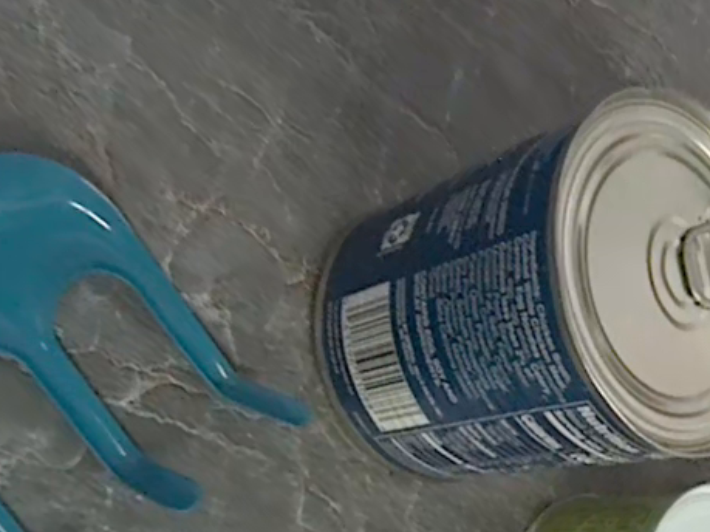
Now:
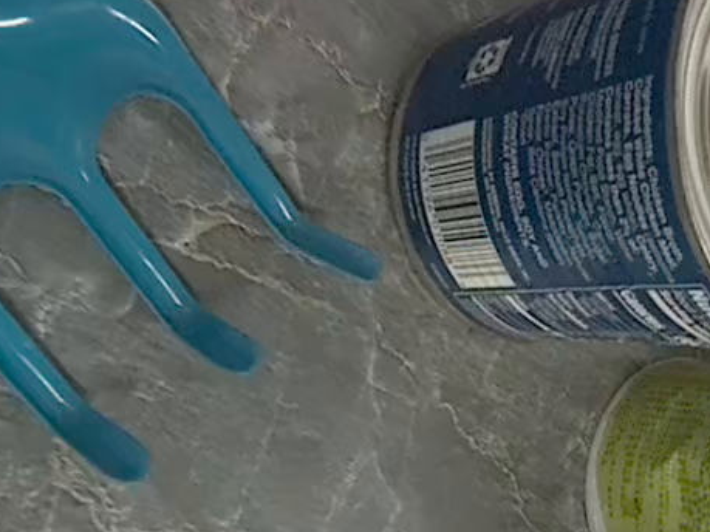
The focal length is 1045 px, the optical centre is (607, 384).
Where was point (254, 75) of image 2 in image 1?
[193, 254]
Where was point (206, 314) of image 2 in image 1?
[149, 462]
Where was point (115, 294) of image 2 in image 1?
[66, 448]
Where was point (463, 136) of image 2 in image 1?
[379, 296]
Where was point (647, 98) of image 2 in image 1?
[532, 249]
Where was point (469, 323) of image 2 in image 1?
[390, 466]
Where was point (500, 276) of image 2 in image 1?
[416, 415]
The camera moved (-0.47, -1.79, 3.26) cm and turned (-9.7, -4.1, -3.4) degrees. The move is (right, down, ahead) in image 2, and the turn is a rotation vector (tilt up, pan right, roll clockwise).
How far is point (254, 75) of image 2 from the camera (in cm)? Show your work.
Same point in image 1: (193, 254)
Lens distortion: small, but non-square pixels can throw off triangulation
Depth ≈ 24.9 cm
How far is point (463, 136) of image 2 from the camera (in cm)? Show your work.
Same point in image 1: (379, 296)
Lens distortion: small, but non-square pixels can throw off triangulation
Depth ≈ 24.2 cm
